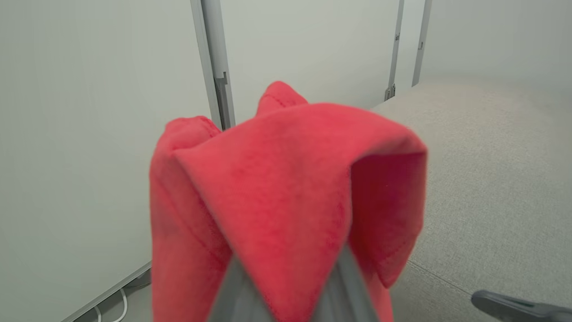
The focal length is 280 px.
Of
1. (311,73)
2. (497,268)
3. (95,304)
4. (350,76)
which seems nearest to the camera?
(497,268)

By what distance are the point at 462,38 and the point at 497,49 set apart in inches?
6.10

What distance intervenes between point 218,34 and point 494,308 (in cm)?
71.8

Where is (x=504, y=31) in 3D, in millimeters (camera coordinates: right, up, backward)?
(914, 541, -1047)

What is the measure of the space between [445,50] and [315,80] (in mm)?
740

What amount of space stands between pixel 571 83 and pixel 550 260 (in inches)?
42.76

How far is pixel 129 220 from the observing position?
26.13 inches

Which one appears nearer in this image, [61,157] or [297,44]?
[61,157]

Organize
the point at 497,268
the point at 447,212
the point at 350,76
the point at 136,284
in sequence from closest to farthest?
1. the point at 497,268
2. the point at 447,212
3. the point at 136,284
4. the point at 350,76

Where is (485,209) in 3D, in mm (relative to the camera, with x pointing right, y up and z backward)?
(311, -76, -414)

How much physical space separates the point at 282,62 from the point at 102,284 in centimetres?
76.0

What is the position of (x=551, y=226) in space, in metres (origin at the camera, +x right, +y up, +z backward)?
(0.394, -0.098, -0.382)

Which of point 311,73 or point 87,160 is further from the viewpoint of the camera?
point 311,73

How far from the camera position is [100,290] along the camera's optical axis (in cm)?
66.5

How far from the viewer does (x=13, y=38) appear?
0.41 metres

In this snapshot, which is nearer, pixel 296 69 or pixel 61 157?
pixel 61 157

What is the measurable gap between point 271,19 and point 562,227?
78.3 centimetres

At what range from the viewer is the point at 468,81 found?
38.19 inches

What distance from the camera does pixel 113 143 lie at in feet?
1.91

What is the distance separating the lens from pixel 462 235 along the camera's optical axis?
1.264 feet

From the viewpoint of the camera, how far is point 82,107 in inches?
20.39

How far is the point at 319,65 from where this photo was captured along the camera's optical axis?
3.278 ft

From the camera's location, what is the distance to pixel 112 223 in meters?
0.64
